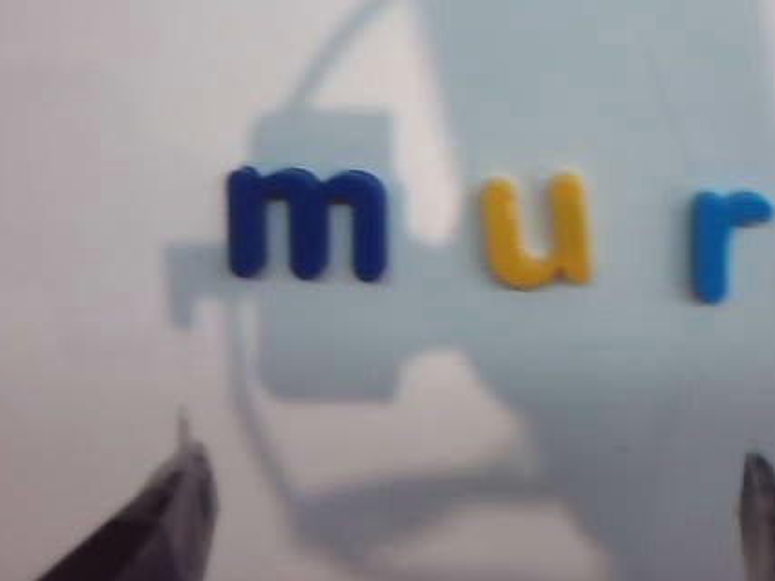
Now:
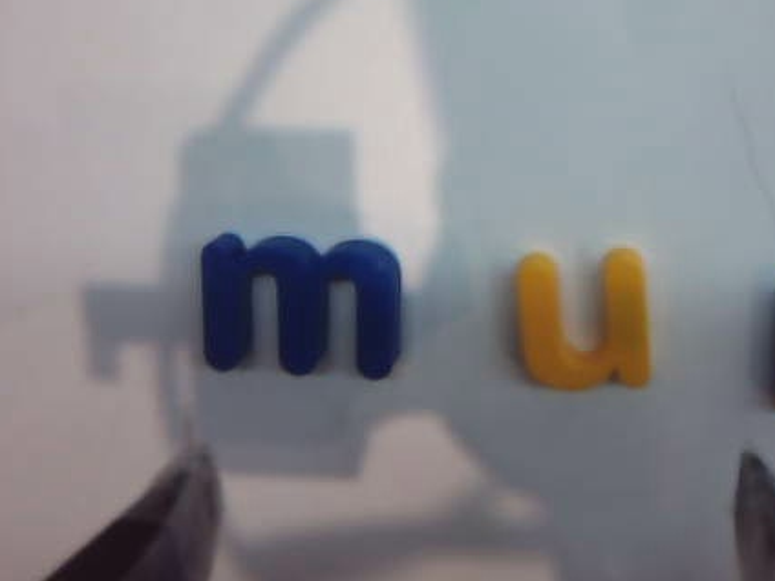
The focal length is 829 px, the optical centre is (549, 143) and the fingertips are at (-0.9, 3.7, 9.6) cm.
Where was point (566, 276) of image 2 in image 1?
[521, 196]
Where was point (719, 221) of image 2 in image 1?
[640, 151]
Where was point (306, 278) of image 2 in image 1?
[311, 199]
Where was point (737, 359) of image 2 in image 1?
[658, 261]
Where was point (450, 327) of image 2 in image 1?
[430, 242]
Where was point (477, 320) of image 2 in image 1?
[456, 239]
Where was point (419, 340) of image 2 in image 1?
[408, 254]
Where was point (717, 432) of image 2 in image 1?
[644, 319]
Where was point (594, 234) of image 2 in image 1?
[544, 164]
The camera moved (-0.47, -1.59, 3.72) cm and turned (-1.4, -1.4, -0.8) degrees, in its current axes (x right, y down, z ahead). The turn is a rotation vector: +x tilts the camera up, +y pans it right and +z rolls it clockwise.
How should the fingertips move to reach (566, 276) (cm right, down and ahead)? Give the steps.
Match in image 1: (521, 196)
Lens distortion: small
Corrected for the turn = (521, 196) rotated by (1.4, 1.4, 0.8) degrees = (541, 175)
Parallax in y = 175 − 276 = -101 px
Pixels from centre = 175 − 143 = 32 px
Depth = (focal length × move down − pixels from centre × move ahead) ÷ parallax = (829 × (-1.59) − 32 × 3.72) ÷ (-101) = (-1318.11 − 119.04) ÷ (-101) = -1437.15 ÷ (-101) = 14.2 cm
Right of the camera = (x − centre x) × depth ÷ focal length = (566 − 549) × 14.2 ÷ 829 = 0.3 cm
Down from the camera = (y − centre y) × depth ÷ focal length = (276 − 143) × 14.2 ÷ 829 = 2.3 cm
Offset = (right, down, depth) − fingertips = (0.3, 2.3, 14.2) − (-0.9, 3.7, 9.6) = (1.2, -1.4, 4.6) cm
Between the fingers? no
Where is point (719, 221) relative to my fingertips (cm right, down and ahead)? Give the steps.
Match in image 1: (640, 151)
Lens distortion: small
Corrected for the turn = (640, 151) rotated by (1.4, 1.4, 0.8) degrees = (661, 132)
Parallax in y = 132 − 221 = -89 px
Pixels from centre = 132 − 143 = -11 px
Depth = (focal length × move down − pixels from centre × move ahead) ÷ parallax = (829 × (-1.59) − (-11) × 3.72) ÷ (-89) = (-1318.11 − (-40.92)) ÷ (-89) = -1277.19 ÷ (-89) = 14.4 cm
Right of the camera = (x − centre x) × depth ÷ focal length = (719 − 549) × 14.4 ÷ 829 = 3.0 cm
Down from the camera = (y − centre y) × depth ÷ focal length = (221 − 143) × 14.4 ÷ 829 = 1.4 cm
Offset = (right, down, depth) − fingertips = (3.0, 1.4, 14.4) − (-0.9, 3.7, 9.6) = (3.9, -2.3, 4.8) cm
Between the fingers? no
